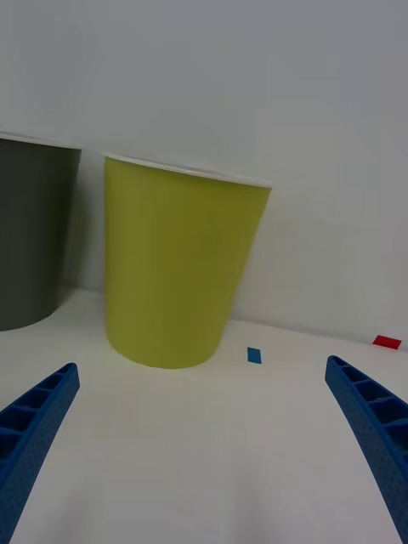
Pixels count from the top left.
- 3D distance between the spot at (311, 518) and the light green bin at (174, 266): 24.7 cm.
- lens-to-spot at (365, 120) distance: 45.3 cm.
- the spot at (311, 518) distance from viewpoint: 25.9 cm.
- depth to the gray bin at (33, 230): 38.4 cm.
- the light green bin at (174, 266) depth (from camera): 34.9 cm.
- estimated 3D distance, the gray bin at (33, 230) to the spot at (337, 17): 45.5 cm.
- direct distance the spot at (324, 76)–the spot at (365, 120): 8.3 cm.
